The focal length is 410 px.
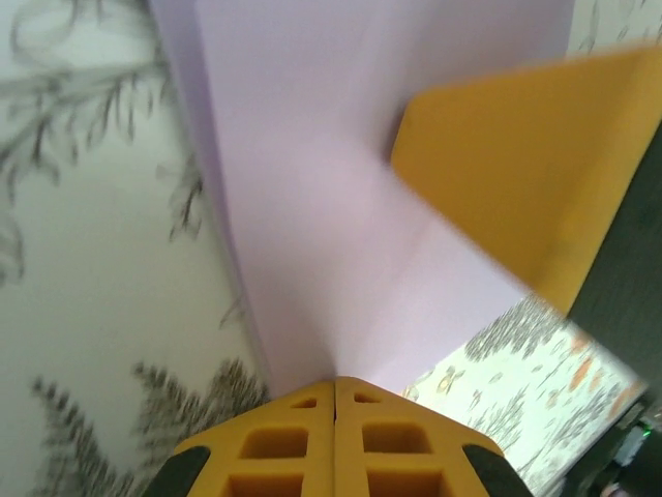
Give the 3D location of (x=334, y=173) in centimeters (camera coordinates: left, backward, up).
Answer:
(-0.1, -7.2, 1.3)

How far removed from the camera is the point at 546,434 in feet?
0.728

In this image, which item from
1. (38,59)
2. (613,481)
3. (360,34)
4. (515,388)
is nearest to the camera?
(38,59)

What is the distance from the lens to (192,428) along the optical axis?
74 millimetres

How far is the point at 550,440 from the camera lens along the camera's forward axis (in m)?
0.234

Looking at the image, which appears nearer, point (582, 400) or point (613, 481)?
point (582, 400)

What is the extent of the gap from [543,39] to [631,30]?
4.5 cm

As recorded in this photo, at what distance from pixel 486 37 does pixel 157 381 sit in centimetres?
9.0

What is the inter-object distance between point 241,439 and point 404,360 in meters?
0.053

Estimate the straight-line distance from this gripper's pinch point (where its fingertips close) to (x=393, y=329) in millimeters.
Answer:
22

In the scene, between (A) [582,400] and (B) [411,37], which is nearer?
(B) [411,37]

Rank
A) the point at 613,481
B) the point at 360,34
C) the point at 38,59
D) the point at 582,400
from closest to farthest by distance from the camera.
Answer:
the point at 38,59
the point at 360,34
the point at 582,400
the point at 613,481

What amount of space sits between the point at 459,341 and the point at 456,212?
7.0cm

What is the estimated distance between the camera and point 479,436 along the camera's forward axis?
6.6 cm

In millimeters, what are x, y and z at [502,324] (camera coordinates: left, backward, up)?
(-59, -135, -25)

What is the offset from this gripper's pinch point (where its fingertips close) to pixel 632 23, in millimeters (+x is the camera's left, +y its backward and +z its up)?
(-85, -21, 99)

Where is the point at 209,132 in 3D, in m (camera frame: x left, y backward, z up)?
(0.016, -0.056, 0.016)

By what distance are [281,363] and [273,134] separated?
4.5 cm

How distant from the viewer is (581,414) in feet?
0.841

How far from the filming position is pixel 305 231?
0.073 metres

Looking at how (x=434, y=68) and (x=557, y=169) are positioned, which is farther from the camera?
(x=434, y=68)

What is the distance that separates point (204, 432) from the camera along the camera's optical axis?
0.224 feet

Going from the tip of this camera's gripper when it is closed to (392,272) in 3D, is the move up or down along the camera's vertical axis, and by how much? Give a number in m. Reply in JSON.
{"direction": "up", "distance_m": 0.029}

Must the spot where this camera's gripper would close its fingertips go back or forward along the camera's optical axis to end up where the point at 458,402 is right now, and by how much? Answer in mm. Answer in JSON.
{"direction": "forward", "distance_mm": 44}

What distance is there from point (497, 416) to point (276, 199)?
5.78 inches

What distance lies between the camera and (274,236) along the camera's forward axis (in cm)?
6.9

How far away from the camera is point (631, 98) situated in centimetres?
4.6
